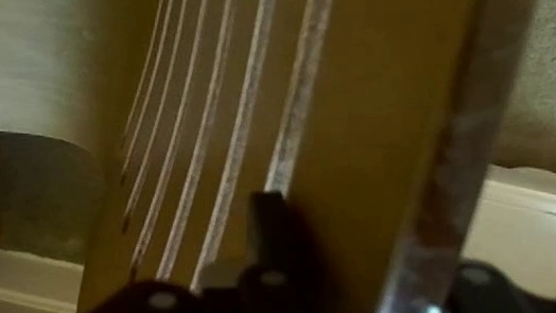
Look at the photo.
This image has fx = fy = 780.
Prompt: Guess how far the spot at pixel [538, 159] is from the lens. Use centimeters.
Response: Approximately 102.6 centimeters.

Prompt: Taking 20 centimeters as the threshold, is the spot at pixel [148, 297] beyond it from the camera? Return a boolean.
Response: False

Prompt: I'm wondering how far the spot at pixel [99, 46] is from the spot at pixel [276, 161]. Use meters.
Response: Approximately 0.395 meters.

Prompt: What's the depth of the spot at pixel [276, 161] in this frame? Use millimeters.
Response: Approximately 163 millimeters.

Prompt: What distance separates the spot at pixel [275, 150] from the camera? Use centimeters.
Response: Approximately 16.3 centimeters.

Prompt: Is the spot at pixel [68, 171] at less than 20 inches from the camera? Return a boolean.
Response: False

